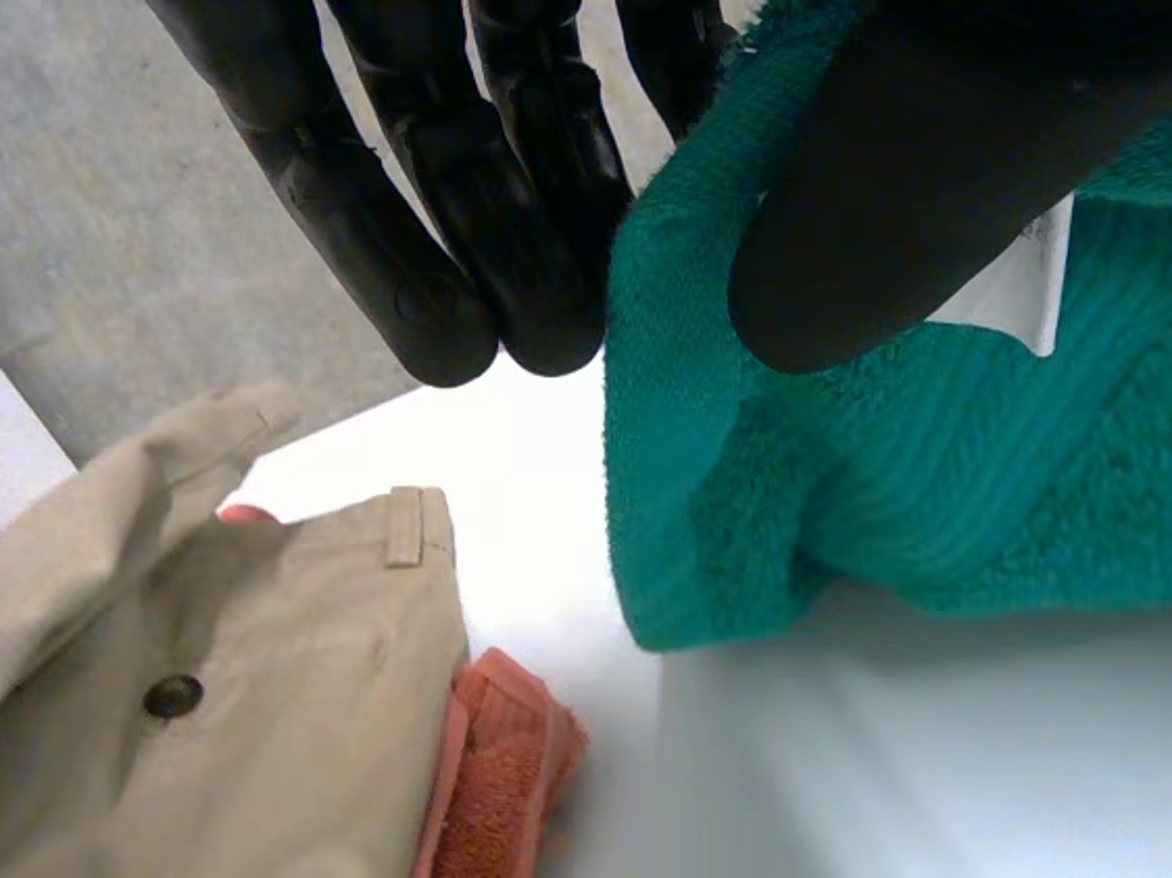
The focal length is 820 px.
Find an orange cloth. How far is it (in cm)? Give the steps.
Pixel: (505, 764)
Endpoints: (443, 760), (565, 787)
Size in the image = √((565 − 443)² + (787 − 760)²) = 125 px
True size ≈ 3.5 cm
Depth = focal length × true size / size in the image = 820 × 3.5 / 125 = 23.0 cm
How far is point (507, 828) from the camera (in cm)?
21.4
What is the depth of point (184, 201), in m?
0.54
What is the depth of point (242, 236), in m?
0.56
